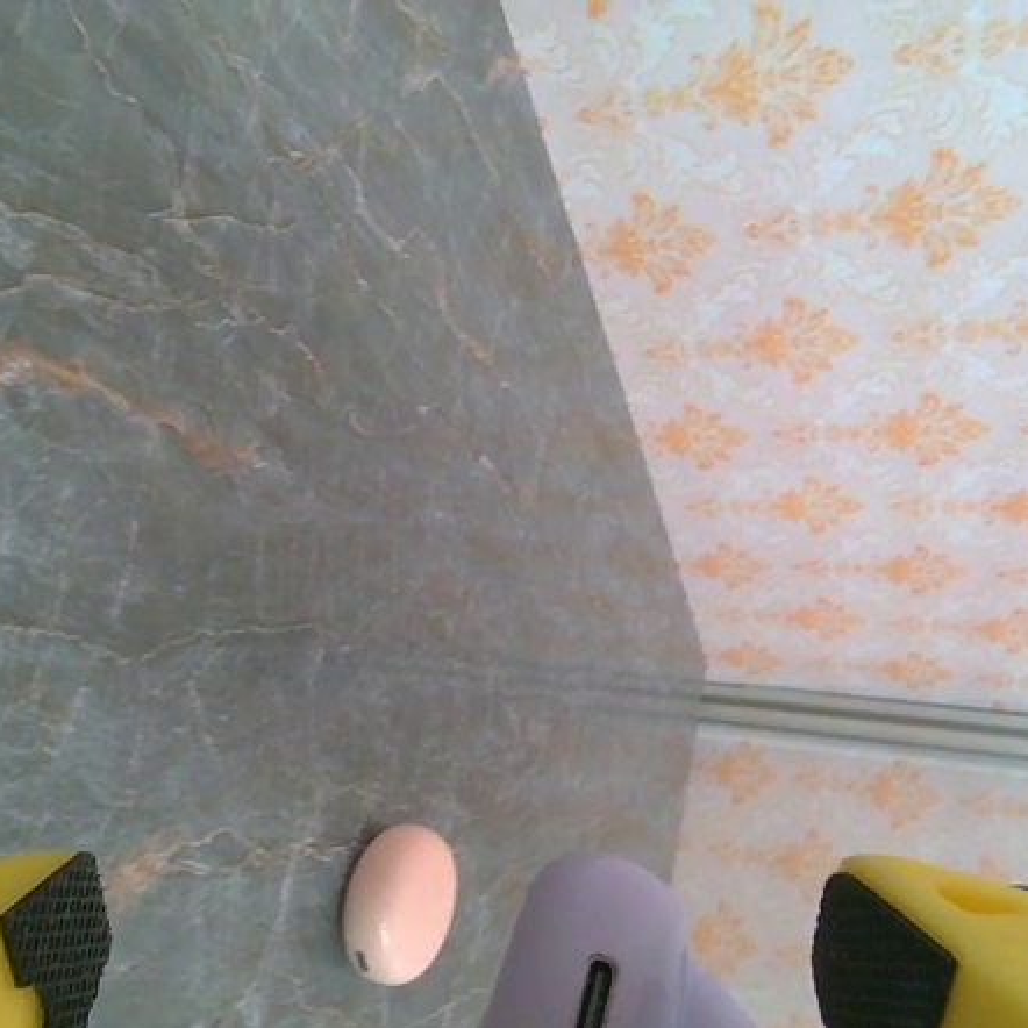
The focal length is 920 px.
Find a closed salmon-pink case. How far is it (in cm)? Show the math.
Location: (398, 901)
Edge pixels: (376, 983), (421, 826)
Size in the image = sqrt((421 - 376)^2 + (983 - 826)^2) = 163 px
Physical size: about 4.9 cm
Depth = focal length * physical size / size in the image = 920 * 4.9 / 163 = 27.7 cm
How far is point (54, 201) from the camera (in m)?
0.180
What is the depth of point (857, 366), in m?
0.472
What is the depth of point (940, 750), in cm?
73.3
